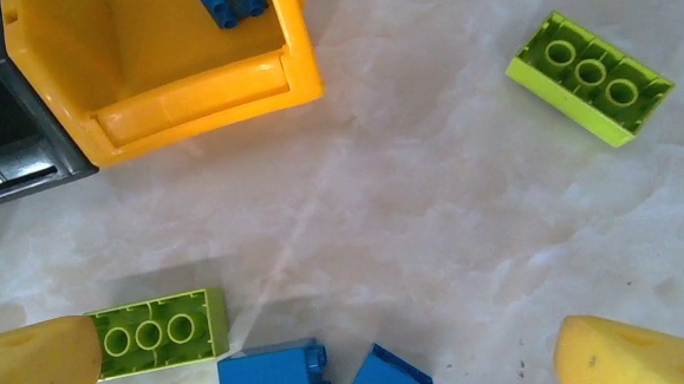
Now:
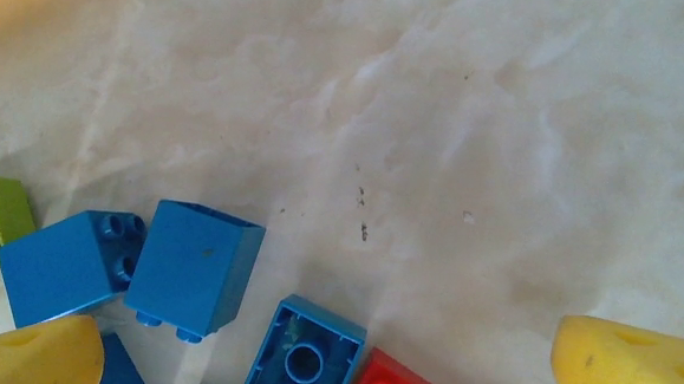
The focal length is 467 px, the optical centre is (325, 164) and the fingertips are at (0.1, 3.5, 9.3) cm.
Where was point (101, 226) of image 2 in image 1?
[308, 360]
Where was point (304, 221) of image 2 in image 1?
[467, 380]
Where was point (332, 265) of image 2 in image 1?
out of view
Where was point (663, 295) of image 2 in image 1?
out of view
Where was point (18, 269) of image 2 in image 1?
out of view
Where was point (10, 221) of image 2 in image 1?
[219, 330]
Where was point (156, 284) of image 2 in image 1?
out of view
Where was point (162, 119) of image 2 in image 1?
[351, 259]
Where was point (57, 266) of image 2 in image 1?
out of view
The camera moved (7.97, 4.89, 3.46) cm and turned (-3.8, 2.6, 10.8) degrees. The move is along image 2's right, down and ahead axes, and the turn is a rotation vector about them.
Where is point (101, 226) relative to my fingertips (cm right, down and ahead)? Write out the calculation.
In image 1: (308, 360)
Lens distortion: small
With the camera's turn undone = (308, 360) rotated by (3.8, -2.6, -10.8) degrees = (321, 327)
Disparity in x = 321 - 101 = 220 px
Pixels from centre = 321 - 325 = -4 px
Depth = (focal length * move right - pixels from centre * move ahead) / disparity = (467 * 7.97 - (-4) * 3.46) / 220 = (3721.99 - (-13.84)) / 220 = 3735.83 / 220 = 17.0 cm
Right of the camera = (x - centre x) * depth / focal length = (101 - 325) * 17.0 / 467 = -8.2 cm
Down from the camera = (y - centre y) * depth / focal length = (226 - 164) * 17.0 / 467 = 2.3 cm
From the fingertips = (right, down, depth) - fingertips = (-8.2, 2.3, 17.0) - (0.1, 3.5, 9.3) = (-8.3, -1.2, 7.7) cm
Between the fingers? no
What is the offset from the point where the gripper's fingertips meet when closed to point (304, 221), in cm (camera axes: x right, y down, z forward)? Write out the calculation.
In image 1: (467, 380)
Lens distortion: small
With the camera's turn undone = (467, 380) rotated by (3.8, -2.6, -10.8) degrees = (474, 314)
Disparity in x = 474 - 304 = 170 px
Pixels from centre = 474 - 325 = 149 px
Depth = (focal length * move right - pixels from centre * move ahead) / disparity = (467 * 7.97 - 149 * 3.46) / 170 = (3721.99 - 515.54) / 170 = 3206.45 / 170 = 18.9 cm
Right of the camera = (x - centre x) * depth / focal length = (304 - 325) * 18.9 / 467 = -0.8 cm
Down from the camera = (y - centre y) * depth / focal length = (221 - 164) * 18.9 / 467 = 2.3 cm
From the fingertips = (right, down, depth) - fingertips = (-0.8, 2.3, 18.9) - (0.1, 3.5, 9.3) = (-0.9, -1.2, 9.6) cm
Between the fingers? no
